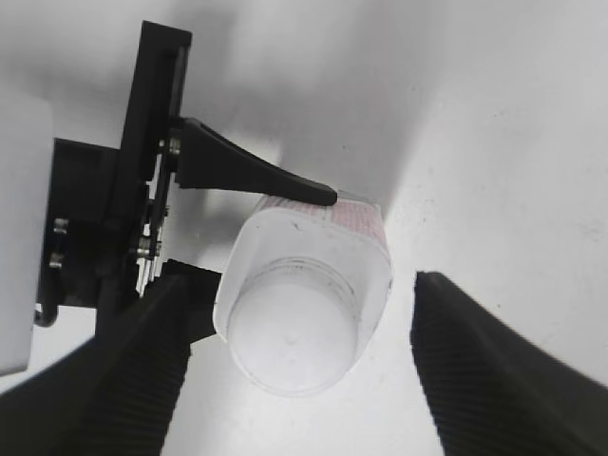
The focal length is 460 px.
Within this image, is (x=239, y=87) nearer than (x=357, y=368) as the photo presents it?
Yes

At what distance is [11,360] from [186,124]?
9.5 cm

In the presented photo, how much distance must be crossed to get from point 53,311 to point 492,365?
0.530ft

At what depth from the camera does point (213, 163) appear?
17.8 cm

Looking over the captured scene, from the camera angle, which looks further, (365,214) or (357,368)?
(357,368)

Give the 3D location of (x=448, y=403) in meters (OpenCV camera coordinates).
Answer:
(0.030, 0.040, 0.098)

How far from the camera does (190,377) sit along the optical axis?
0.951 feet

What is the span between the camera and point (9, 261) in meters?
0.104

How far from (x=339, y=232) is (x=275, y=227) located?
0.85 inches

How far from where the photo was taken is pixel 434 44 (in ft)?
0.738

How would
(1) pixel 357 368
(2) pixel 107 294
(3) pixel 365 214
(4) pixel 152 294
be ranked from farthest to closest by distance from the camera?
(1) pixel 357 368 → (3) pixel 365 214 → (2) pixel 107 294 → (4) pixel 152 294

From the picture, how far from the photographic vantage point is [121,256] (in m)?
0.162

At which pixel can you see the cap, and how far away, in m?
[295, 327], 0.133 m

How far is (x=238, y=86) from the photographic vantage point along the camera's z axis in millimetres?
241

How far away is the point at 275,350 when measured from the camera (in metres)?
0.135

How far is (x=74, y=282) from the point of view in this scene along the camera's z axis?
0.167m

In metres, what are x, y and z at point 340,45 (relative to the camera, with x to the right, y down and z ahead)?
(0.017, -0.081, 0.230)

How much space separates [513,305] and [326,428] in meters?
0.134
